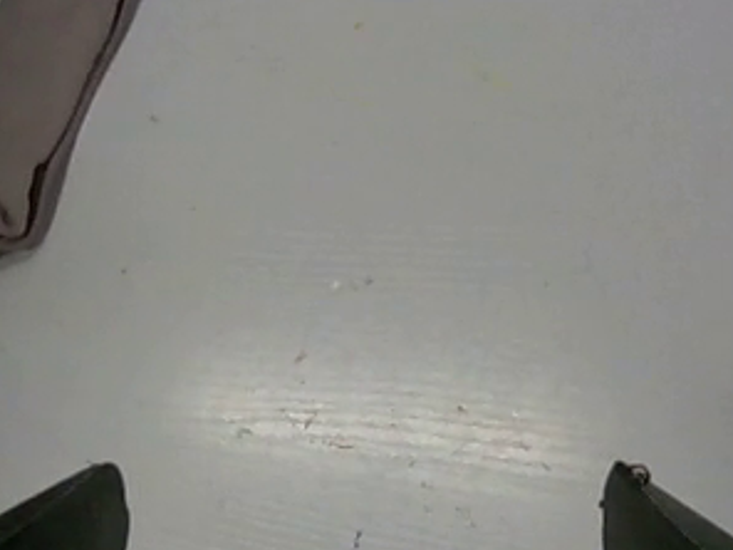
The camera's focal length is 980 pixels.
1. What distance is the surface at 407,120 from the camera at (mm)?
416 mm
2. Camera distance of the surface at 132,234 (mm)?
456 mm
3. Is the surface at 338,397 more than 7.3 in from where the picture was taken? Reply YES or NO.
YES
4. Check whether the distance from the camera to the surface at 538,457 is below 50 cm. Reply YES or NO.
YES
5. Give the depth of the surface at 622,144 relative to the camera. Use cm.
37.2 cm
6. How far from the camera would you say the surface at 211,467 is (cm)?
40.0 cm
